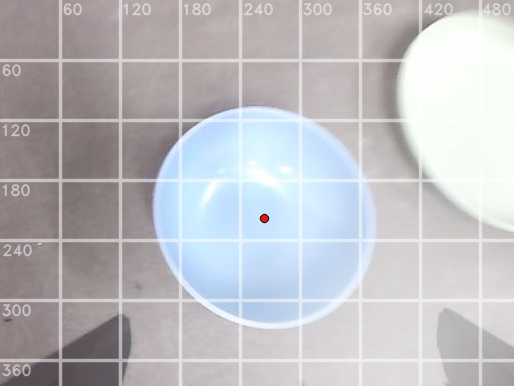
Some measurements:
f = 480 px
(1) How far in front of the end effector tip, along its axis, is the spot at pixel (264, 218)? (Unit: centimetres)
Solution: roughly 21.1 cm
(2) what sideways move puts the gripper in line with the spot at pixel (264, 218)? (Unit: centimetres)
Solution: left 1.6 cm
